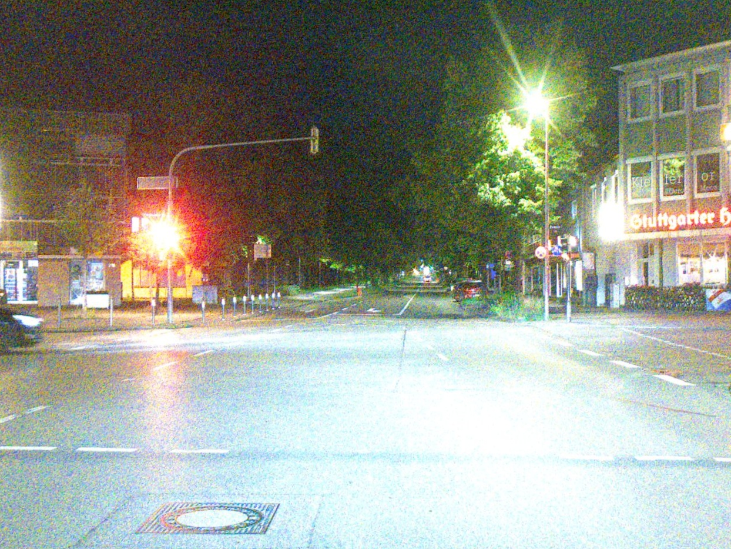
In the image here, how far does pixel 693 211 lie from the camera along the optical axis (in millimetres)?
37680

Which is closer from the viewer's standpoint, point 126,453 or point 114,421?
point 126,453

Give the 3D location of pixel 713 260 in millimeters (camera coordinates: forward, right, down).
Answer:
(41026, 15310, -553)

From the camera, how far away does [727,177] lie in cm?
3639

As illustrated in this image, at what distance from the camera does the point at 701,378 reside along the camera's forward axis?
1501cm

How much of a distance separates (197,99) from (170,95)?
6.01 ft

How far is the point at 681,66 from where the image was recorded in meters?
38.0

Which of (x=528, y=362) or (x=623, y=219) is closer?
(x=528, y=362)

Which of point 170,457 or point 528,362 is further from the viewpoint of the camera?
point 528,362

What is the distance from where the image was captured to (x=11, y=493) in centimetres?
683

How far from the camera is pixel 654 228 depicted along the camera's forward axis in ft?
128

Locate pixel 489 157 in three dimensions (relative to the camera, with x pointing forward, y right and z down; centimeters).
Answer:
(4019, 529, -475)

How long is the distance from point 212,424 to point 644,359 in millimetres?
11347

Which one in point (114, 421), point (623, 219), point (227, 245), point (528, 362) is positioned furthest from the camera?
point (227, 245)

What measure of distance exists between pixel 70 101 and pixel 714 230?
37.5 m

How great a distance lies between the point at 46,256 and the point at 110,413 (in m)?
43.8

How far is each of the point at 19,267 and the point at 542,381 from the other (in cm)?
4645

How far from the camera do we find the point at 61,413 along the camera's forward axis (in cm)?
1076

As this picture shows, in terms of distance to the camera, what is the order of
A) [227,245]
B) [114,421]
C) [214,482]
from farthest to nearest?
[227,245] → [114,421] → [214,482]

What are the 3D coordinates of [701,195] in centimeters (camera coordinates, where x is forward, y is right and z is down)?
(3747, 1347, -303)

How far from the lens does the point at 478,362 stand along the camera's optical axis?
1805 centimetres

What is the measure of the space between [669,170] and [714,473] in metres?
33.8

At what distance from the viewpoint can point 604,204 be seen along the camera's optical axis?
153 ft
